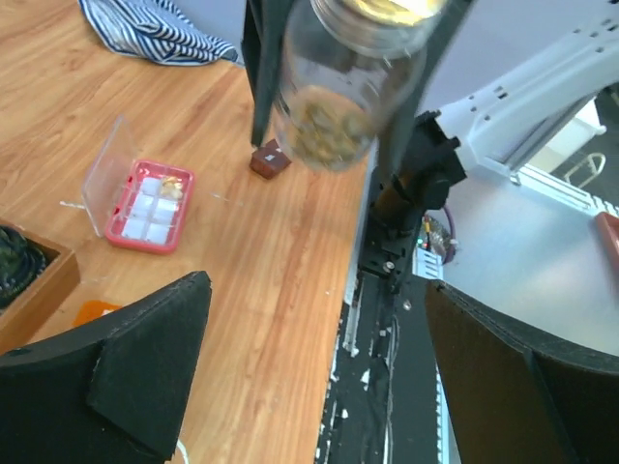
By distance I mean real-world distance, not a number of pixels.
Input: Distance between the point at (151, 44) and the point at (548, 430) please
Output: 62.1 cm.
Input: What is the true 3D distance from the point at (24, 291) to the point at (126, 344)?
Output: 24.5 cm.
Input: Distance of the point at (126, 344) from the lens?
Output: 8.6 cm.
